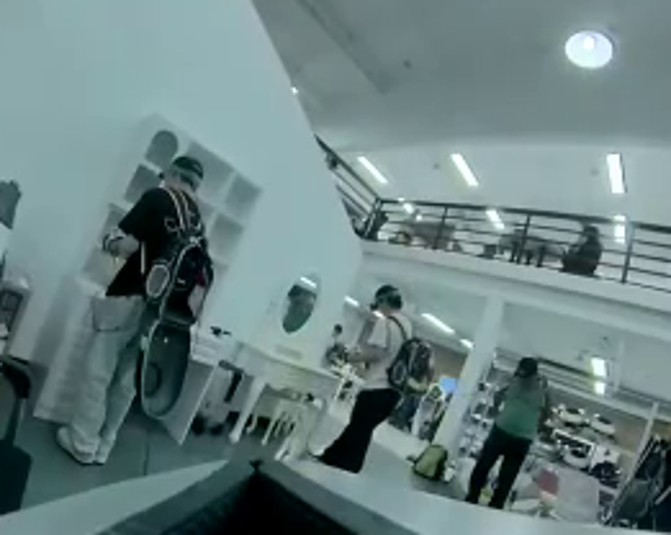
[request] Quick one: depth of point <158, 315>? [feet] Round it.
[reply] about 5 feet
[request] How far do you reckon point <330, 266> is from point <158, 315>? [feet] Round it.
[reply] about 8 feet
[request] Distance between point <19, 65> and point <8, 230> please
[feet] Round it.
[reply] about 5 feet
